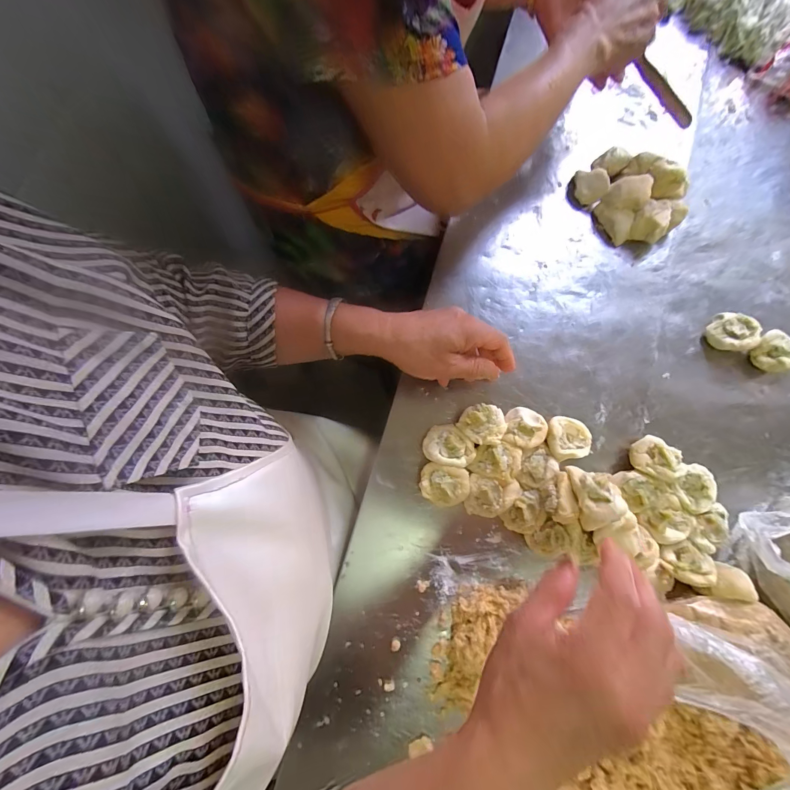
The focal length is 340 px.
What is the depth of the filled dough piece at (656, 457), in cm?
37.8
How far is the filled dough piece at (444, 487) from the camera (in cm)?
37.9
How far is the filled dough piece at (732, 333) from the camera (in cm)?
40.9
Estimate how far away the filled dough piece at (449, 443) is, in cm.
38.7
